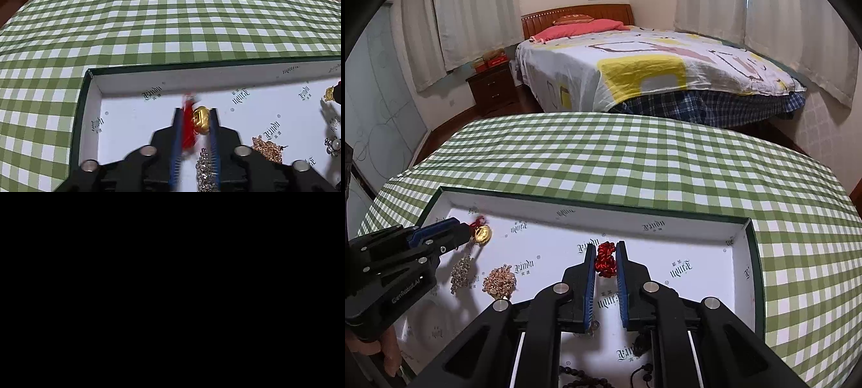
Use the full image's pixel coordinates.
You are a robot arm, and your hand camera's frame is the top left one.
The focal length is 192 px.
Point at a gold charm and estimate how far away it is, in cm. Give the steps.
Position in the image: (200, 115)
Endpoints: (200, 134), (201, 105)
Span in pixels = √((201 - 200)² + (134 - 105)²) = 29 px
Actual span ≈ 2.2 cm
Depth = focal length × actual span / span in pixels = 192 × 2.2 / 29 = 14.6 cm
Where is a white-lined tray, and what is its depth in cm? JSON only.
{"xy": [94, 112], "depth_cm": 13.3}
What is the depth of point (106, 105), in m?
0.149
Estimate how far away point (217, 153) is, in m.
0.081
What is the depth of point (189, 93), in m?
0.164
